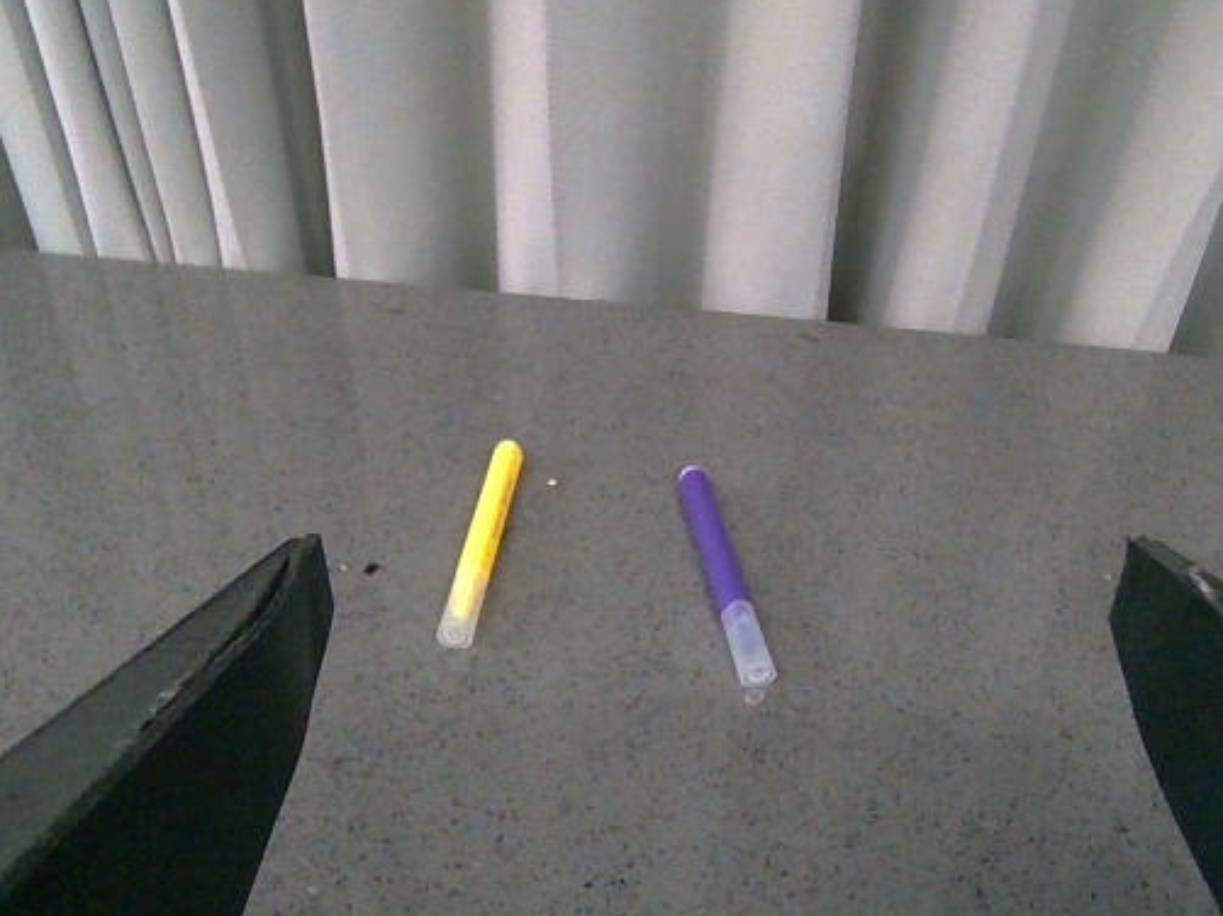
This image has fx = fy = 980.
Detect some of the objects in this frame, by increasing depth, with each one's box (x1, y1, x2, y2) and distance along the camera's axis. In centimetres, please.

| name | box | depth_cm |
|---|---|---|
| purple marker | [677, 465, 777, 689] | 40.6 |
| yellow marker | [436, 439, 524, 648] | 41.8 |

